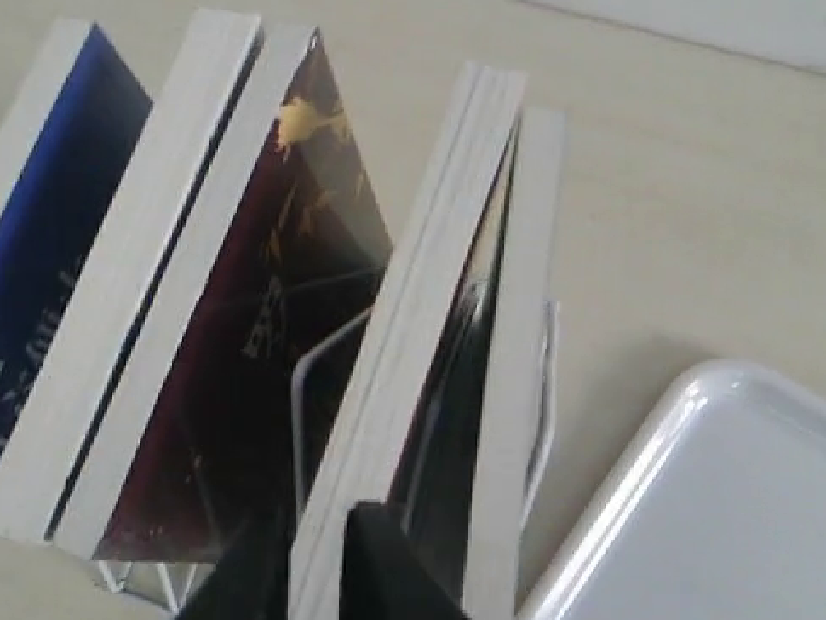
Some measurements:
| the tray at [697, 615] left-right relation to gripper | right |
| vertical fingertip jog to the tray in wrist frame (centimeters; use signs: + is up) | -15.7 |
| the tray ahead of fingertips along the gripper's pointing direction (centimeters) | 18.5 |
